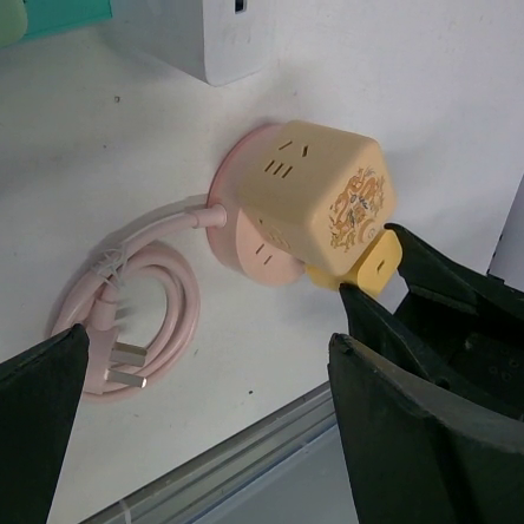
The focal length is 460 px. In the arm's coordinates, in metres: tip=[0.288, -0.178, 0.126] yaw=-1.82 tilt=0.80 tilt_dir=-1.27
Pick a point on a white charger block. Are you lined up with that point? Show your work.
White charger block: pixel (217, 40)
Where the gripper would land, going straight down: (58, 236)
Error right in the image ≈ 0.029 m
Error up in the image ≈ 0.087 m
Image right, in the arm's axes = (cos(yaw), sin(yaw)) = (cos(-1.82), sin(-1.82)) = (-0.247, -0.969)
Image up, in the arm's axes = (-sin(yaw), cos(yaw)) = (0.969, -0.247)
Move = error right · image right + error up · image up = 0.029 · (-0.247, -0.969) + 0.087 · (0.969, -0.247) = (0.077, -0.050) m
New position = tip + move = (0.288, -0.178) + (0.077, -0.050) = (0.365, -0.228) m
Distance to move = √(0.077² + (-0.050)²) = 0.092 m
Lined up (within 0.02 m)? 0.092 ≥ 0.02, so no
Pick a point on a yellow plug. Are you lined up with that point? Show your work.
Yellow plug: pixel (374, 268)
Where the gripper would land, going straight down: (58, 236)
Error right in the image ≈ 0.148 m
Error up in the image ≈ -0.031 m
Image right, in the arm's axes = (cos(yaw), sin(yaw)) = (cos(-1.82), sin(-1.82)) = (-0.247, -0.969)
Image up, in the arm's axes = (-sin(yaw), cos(yaw)) = (0.969, -0.247)
Move = error right · image right + error up · image up = 0.148 · (-0.247, -0.969) + (-0.031) · (0.969, -0.247) = (-0.067, -0.136) m
New position = tip + move = (0.288, -0.178) + (-0.067, -0.136) = (0.221, -0.314) m
Distance to move = √((-0.067)² + (-0.136)²) = 0.152 m
Lined up (within 0.02 m)? 0.152 ≥ 0.02, so no
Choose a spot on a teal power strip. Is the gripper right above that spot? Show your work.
Teal power strip: pixel (50, 17)
Where the gripper would land, going straight down: (58, 236)
Error right in the image ≈ -0.001 m
Error up in the image ≈ 0.094 m
Image right, in the arm's axes = (cos(yaw), sin(yaw)) = (cos(-1.82), sin(-1.82)) = (-0.247, -0.969)
Image up, in the arm's axes = (-sin(yaw), cos(yaw)) = (0.969, -0.247)
Move = error right · image right + error up · image up = -0.001 · (-0.247, -0.969) + 0.094 · (0.969, -0.247) = (0.091, -0.022) m
New position = tip + move = (0.288, -0.178) + (0.091, -0.022) = (0.379, -0.200) m
Distance to move = √(0.091² + (-0.022)²) = 0.094 m
Lined up (within 0.02 m)? 0.094 ≥ 0.02, so no
